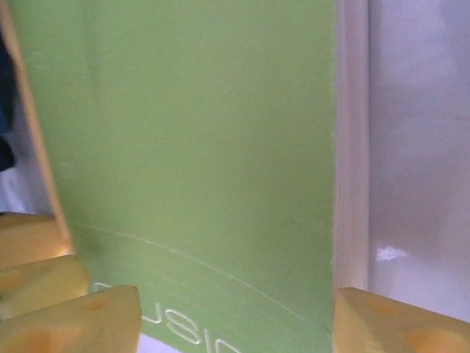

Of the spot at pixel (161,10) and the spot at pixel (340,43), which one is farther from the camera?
The spot at pixel (161,10)
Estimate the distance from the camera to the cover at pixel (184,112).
11.5 centimetres
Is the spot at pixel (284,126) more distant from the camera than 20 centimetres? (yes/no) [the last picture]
No
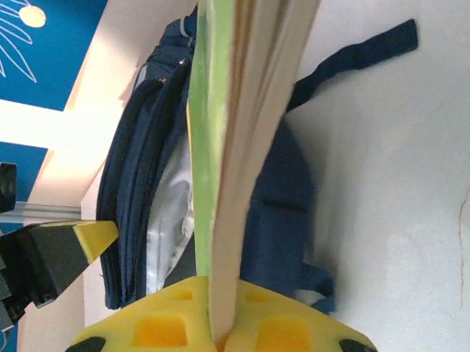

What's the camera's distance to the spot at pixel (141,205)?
27.5 centimetres
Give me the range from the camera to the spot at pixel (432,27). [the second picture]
26.3 centimetres
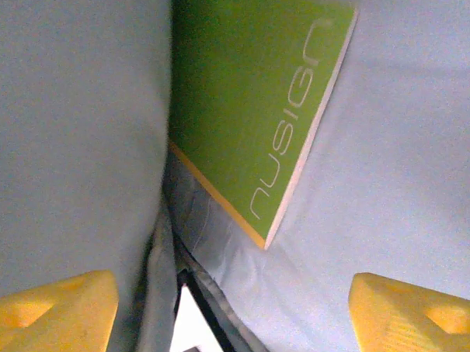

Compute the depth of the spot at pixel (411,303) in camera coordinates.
7.1 centimetres
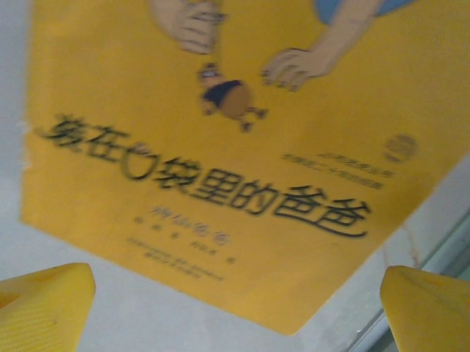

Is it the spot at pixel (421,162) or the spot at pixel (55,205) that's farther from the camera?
The spot at pixel (55,205)
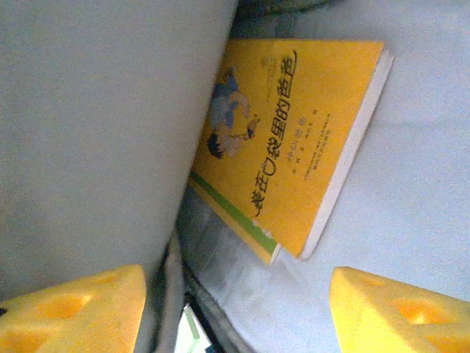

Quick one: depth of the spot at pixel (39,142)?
12.4 centimetres
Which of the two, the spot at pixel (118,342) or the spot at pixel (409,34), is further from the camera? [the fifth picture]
The spot at pixel (409,34)
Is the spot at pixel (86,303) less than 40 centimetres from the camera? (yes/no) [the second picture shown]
No
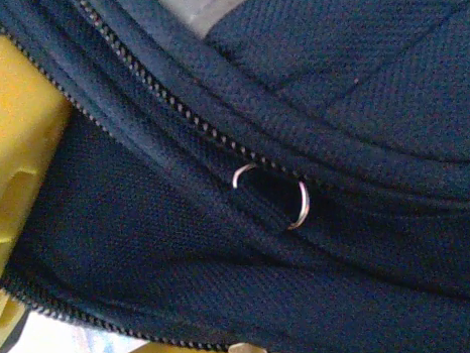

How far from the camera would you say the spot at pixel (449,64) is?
6.5 centimetres
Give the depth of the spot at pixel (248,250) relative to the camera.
6.7 centimetres
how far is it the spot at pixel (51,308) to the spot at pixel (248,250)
3.9 centimetres
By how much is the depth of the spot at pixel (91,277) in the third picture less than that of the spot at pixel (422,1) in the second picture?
18.8 centimetres
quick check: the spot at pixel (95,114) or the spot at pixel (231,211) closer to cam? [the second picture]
The spot at pixel (231,211)
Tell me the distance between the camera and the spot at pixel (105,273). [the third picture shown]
8.6 centimetres
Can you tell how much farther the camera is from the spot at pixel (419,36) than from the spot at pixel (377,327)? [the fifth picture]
7.9 centimetres
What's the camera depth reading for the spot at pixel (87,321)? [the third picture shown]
7.6 centimetres
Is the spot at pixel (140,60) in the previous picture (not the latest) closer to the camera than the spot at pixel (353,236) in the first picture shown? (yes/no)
No
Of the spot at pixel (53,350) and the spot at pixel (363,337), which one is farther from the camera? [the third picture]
The spot at pixel (363,337)
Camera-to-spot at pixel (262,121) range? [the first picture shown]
10.1 centimetres
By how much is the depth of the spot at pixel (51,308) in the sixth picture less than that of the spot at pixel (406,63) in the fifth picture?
7.3 centimetres
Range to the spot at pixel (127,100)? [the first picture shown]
12.7 centimetres
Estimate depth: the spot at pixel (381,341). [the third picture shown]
7.7 centimetres
